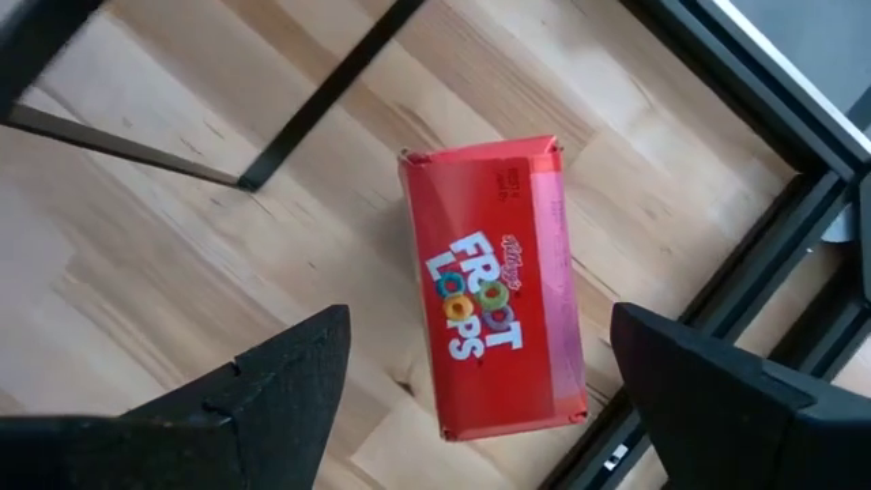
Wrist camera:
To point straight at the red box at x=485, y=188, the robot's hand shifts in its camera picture up.
